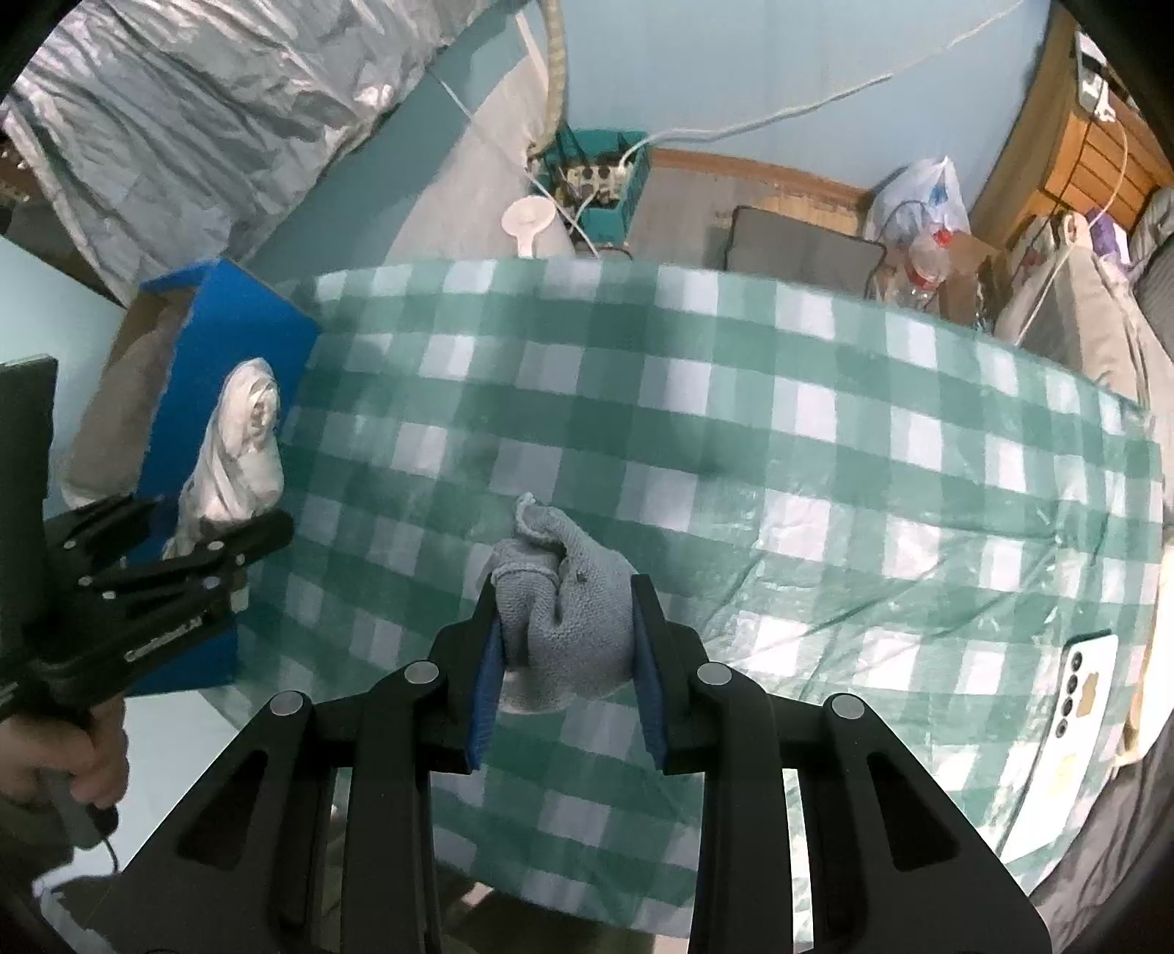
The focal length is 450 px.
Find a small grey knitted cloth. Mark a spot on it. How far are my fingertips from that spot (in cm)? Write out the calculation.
Where the fingertips would meet: at (572, 598), depth ≈ 12.9 cm
Small grey knitted cloth: at (564, 591), depth ≈ 10.2 cm
Ahead = object depth - fingertip depth = 10.2 - 12.9 = -2.7 cm
Right of the fingertips ≈ -0.2 cm
Down from the fingertips ≈ -0.9 cm
Distance = sqrt(ahead^2 + right^2 + down^2) = sqrt((-2.7)^2 + (-0.2)^2 + (-0.9)^2) = 2.9 cm
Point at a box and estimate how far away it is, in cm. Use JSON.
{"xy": [238, 319], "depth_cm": 23.0}
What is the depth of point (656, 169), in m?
1.094
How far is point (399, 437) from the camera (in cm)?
26.4
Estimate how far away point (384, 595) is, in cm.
24.4
